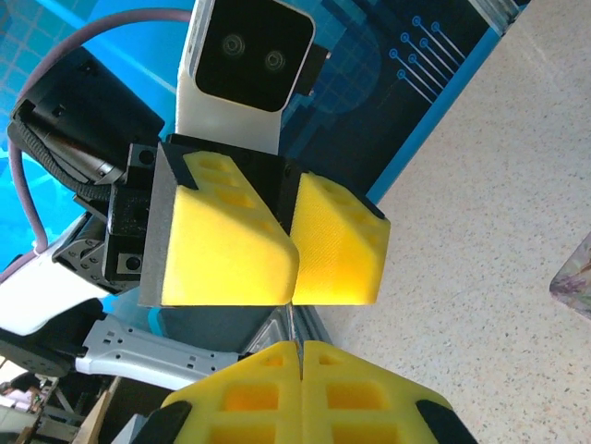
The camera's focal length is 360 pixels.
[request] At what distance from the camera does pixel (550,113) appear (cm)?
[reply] about 48.4 cm
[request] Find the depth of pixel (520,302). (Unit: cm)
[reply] about 38.3 cm
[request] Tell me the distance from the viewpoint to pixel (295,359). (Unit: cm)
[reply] about 8.0 cm
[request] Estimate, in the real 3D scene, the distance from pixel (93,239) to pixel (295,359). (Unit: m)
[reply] about 0.221 m
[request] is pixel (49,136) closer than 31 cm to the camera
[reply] yes
